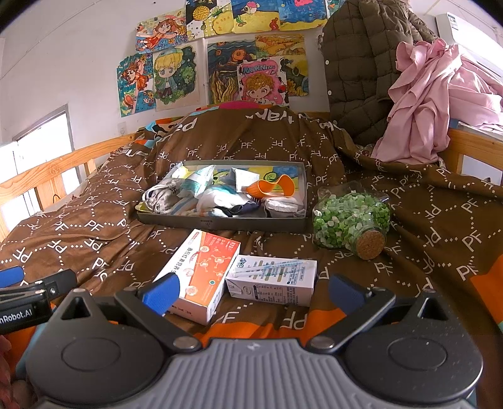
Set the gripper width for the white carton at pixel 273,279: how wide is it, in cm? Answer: Close to 6.1 cm.
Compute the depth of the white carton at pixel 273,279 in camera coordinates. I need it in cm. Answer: Roughly 27.5 cm.
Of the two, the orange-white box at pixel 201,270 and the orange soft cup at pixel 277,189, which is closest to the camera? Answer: The orange-white box is closest.
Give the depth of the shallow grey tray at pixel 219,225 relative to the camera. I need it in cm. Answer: About 42.6 cm from the camera.
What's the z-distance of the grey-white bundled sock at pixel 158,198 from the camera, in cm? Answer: Close to 45.7 cm.
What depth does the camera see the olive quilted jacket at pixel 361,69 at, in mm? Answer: Roughly 647 mm from the viewpoint.
